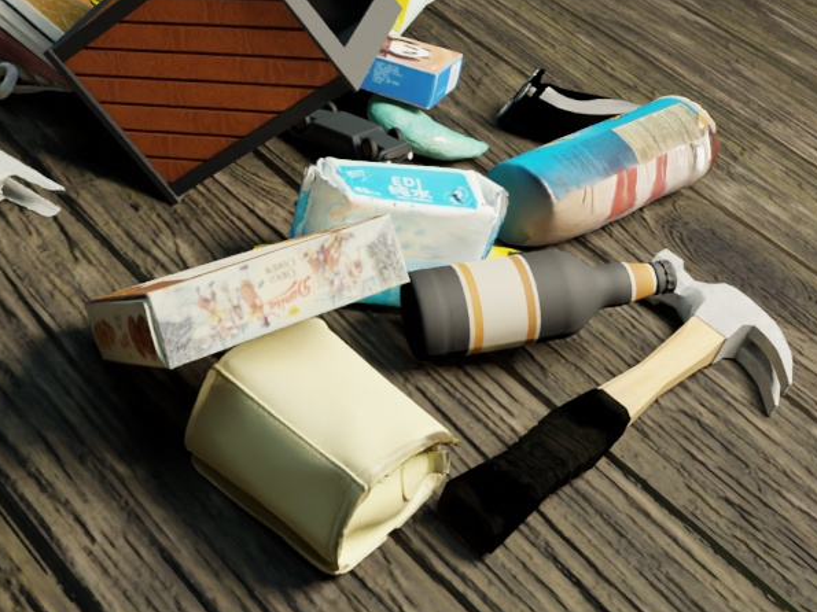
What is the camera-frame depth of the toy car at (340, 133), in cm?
98.6
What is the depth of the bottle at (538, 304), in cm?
82.7
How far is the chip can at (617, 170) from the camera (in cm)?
100.7
